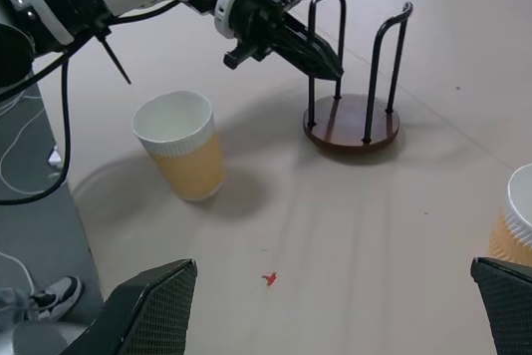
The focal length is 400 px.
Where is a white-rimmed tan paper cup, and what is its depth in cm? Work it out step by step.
Position in the image: (174, 128)
Endpoints: (158, 97), (219, 186)
Apparent span = sqrt((219 - 158)**2 + (186 - 97)**2) = 108 px
True span ~ 10.1 cm
Depth = focal length * true span / apparent span = 400 * 10.1 / 108 = 37.4 cm
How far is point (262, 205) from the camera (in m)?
0.382
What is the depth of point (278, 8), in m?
0.347
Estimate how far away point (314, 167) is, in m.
0.408
